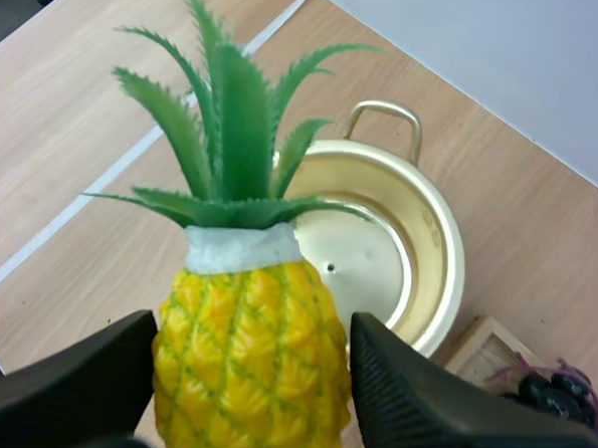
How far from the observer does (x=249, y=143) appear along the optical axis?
0.095 metres

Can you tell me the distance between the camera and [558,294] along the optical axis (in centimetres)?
29.8

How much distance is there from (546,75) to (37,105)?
45.9 centimetres

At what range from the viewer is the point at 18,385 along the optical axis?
0.072m

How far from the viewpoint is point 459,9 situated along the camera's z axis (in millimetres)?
289

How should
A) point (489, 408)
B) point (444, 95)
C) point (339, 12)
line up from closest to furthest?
point (489, 408) < point (444, 95) < point (339, 12)

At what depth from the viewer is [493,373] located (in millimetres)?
279

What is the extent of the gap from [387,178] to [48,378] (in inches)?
8.94

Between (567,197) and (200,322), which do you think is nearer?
(200,322)

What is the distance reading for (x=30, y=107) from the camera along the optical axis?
0.394m

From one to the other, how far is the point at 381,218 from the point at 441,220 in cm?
4.1

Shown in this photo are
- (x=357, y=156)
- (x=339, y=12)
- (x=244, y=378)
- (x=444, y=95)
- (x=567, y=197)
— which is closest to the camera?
(x=244, y=378)

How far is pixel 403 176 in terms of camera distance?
26.0 centimetres

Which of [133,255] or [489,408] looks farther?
[133,255]

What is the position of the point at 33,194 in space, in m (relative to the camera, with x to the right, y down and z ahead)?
(-0.251, -0.028, 0.366)

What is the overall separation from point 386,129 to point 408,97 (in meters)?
0.038

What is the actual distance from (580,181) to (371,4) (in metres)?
0.239

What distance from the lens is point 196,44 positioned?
396 millimetres

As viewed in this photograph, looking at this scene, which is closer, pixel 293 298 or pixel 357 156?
pixel 293 298

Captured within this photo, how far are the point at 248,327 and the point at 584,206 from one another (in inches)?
13.09

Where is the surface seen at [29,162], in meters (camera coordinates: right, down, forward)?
(-0.262, -0.060, 0.376)

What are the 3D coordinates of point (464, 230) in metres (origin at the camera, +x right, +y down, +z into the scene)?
(0.136, 0.005, 0.319)

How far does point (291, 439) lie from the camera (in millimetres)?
91
